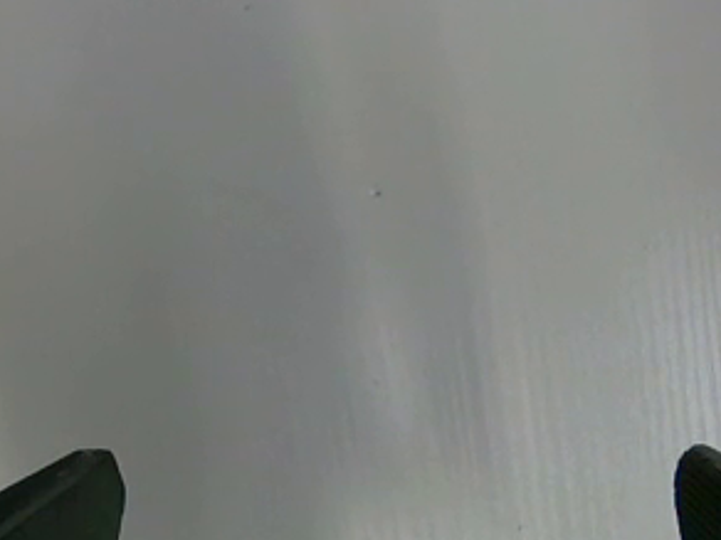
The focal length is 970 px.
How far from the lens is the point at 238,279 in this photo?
295 mm

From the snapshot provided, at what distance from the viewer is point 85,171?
29.5cm

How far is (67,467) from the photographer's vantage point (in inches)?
5.29

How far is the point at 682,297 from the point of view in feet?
0.998

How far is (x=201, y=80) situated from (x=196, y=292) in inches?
2.54

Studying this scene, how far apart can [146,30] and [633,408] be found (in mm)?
190

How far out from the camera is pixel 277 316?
295mm

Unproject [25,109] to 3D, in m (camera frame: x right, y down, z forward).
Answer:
(-0.100, -0.047, 0.295)

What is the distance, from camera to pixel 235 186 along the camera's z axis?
29.8 centimetres

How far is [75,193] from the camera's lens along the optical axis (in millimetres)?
294

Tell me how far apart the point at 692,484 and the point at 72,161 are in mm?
216

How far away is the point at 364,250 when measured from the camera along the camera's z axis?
299 mm

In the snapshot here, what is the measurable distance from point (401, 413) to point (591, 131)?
10.7cm

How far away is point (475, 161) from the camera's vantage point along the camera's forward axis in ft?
0.994

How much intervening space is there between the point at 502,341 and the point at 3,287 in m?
0.152

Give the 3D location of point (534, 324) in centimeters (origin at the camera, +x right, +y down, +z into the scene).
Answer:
(5.4, 1.7, 30.0)

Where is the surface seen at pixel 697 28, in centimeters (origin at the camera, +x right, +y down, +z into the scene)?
(10.7, -7.7, 31.1)

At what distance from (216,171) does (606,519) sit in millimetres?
162
